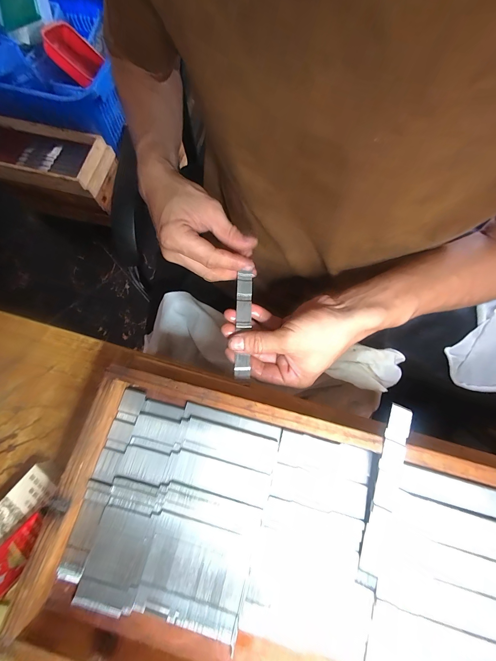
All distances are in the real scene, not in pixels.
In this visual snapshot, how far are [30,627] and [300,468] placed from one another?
0.705 ft

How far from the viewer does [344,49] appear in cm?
16.7

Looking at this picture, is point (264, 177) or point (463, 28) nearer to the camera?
point (463, 28)

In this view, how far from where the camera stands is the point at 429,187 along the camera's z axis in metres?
0.219

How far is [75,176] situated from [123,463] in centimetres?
105.5

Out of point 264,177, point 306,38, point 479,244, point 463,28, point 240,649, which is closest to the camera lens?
point 463,28

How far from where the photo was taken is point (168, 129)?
32.5cm

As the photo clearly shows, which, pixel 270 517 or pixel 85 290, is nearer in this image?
pixel 270 517

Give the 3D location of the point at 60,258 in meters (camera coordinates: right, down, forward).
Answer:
(-0.804, -0.311, 1.162)

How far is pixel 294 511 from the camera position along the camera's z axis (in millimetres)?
211

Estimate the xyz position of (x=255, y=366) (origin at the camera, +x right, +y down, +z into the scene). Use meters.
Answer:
(0.008, 0.038, 0.286)

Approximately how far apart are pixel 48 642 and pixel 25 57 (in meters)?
1.518

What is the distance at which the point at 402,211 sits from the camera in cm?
24.3

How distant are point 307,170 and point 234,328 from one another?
0.161m

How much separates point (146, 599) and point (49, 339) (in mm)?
258

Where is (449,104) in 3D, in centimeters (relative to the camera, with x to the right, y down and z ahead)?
(12.7, -14.3, 17.0)

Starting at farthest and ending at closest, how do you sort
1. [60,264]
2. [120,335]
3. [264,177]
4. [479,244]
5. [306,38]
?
[60,264] > [120,335] > [479,244] > [264,177] > [306,38]

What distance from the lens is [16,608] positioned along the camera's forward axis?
17.7 centimetres

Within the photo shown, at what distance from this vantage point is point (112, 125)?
0.994 m

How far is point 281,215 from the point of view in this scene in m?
0.302

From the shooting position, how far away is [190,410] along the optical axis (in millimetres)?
237

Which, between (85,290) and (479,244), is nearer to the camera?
(479,244)

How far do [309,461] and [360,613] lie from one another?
0.104 meters
